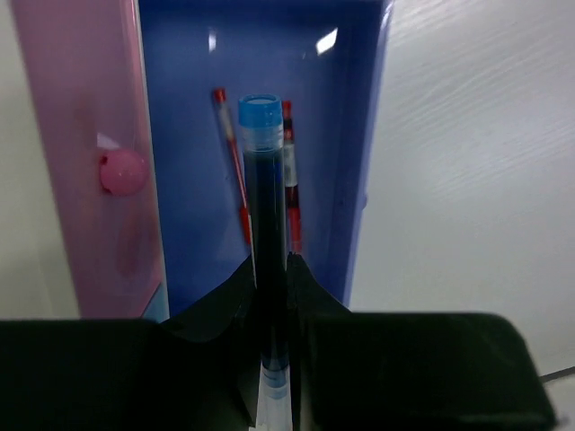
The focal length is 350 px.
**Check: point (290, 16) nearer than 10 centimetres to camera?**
No.

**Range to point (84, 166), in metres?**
0.118

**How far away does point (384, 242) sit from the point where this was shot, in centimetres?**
28.3

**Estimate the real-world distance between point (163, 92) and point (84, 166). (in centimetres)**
13.5

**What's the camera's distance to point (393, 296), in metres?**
0.304

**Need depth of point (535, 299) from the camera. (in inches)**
11.9

